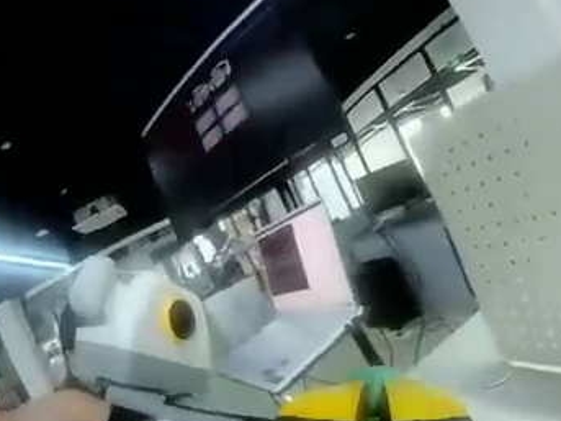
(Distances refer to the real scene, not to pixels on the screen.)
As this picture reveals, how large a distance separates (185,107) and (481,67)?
3.431 metres

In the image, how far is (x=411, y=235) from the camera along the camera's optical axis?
2479 millimetres

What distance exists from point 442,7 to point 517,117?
362.6cm

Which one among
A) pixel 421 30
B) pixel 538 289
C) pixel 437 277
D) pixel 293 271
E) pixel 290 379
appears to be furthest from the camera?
pixel 421 30

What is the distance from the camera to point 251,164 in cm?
69.8

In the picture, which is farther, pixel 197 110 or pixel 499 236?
pixel 197 110

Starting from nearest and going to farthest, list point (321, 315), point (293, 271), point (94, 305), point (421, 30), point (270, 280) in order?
point (94, 305) → point (321, 315) → point (293, 271) → point (270, 280) → point (421, 30)

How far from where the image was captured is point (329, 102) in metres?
0.549

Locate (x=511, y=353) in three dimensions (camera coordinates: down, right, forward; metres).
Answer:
(0.210, 0.320, 0.386)

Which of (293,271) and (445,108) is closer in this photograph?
(293,271)

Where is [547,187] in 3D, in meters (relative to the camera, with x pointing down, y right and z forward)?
(-0.025, 0.258, 0.266)

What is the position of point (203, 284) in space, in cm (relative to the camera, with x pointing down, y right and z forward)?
(117.2, -129.2, 550.7)

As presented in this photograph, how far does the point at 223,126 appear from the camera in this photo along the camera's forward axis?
72.5 cm

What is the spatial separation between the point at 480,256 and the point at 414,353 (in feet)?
6.820

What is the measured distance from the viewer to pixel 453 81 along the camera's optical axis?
11.126ft

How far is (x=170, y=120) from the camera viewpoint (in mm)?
847

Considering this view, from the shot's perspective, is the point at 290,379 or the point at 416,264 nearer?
the point at 290,379

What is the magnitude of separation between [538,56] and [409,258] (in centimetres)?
186.2

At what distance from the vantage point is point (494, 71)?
2207mm

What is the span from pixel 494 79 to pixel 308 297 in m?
2.501

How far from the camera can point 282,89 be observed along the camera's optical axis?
1.983 ft

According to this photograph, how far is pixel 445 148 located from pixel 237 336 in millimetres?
3669

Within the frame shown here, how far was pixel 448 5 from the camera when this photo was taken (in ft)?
9.490
